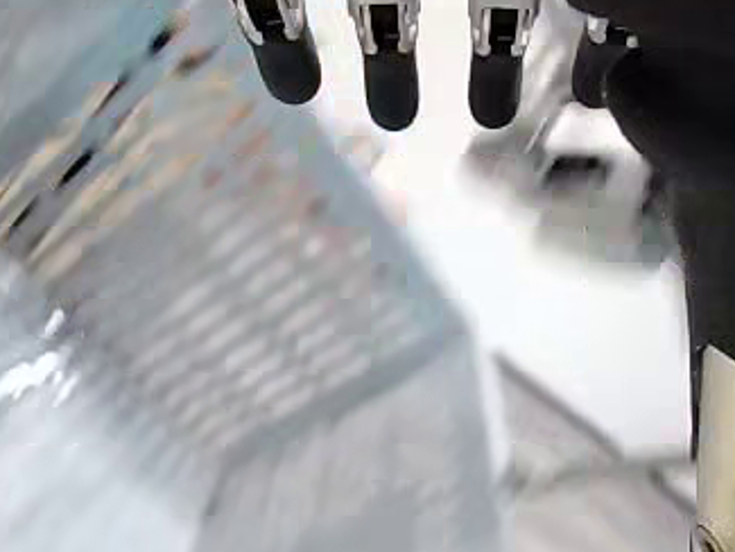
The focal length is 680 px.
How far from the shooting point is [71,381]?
39.3 cm

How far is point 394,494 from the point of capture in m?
0.349

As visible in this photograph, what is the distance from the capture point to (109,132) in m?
0.354

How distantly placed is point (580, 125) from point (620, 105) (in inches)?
5.00

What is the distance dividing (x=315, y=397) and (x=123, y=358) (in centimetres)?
11.0

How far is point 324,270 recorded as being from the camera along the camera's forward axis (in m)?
0.390

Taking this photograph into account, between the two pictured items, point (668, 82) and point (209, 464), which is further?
point (209, 464)

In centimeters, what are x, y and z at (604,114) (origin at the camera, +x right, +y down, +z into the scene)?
(7.2, -4.9, 19.9)

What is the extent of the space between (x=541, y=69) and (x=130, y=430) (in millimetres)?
310

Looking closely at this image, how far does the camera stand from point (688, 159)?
3.02 inches

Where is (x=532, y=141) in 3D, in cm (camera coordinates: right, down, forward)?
(5.3, -4.3, 21.3)

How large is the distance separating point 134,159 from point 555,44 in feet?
0.760

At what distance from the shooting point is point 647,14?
0.232ft

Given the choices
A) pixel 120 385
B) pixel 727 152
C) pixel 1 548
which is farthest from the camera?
pixel 120 385

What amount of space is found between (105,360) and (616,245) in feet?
1.010

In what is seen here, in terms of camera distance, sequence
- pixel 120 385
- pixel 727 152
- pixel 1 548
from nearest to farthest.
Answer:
pixel 727 152 → pixel 1 548 → pixel 120 385

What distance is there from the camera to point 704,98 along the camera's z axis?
73 millimetres

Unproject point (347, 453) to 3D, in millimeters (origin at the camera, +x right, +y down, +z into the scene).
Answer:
(-10, 102, 396)

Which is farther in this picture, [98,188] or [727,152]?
[98,188]

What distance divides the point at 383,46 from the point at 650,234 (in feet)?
0.321

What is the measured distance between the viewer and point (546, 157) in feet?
0.692

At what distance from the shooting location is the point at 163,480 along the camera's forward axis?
409 millimetres
